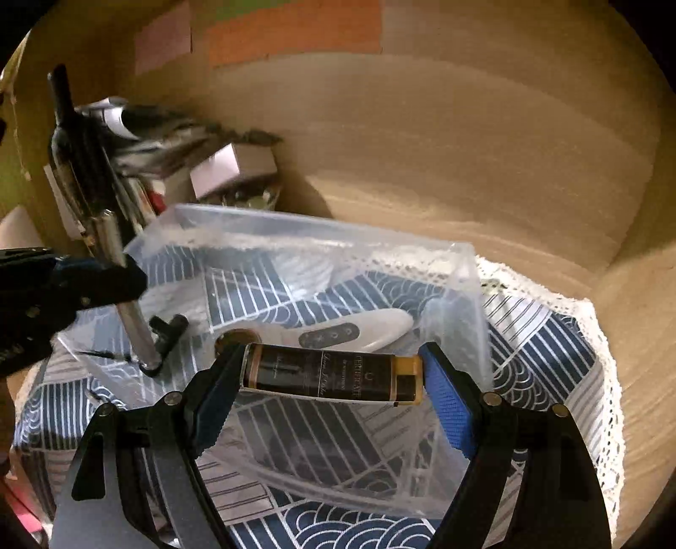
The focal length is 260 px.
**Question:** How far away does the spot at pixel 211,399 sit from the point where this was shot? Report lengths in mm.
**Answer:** Around 72 mm

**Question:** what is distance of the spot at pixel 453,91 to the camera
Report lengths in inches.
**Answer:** Around 6.5 in

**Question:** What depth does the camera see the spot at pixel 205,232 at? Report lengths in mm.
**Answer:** Around 237 mm

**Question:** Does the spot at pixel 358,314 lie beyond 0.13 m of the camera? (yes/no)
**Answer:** Yes

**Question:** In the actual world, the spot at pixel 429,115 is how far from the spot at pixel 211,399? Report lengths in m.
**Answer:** Around 0.256 m

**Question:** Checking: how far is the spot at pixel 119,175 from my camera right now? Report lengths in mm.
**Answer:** Around 209 mm

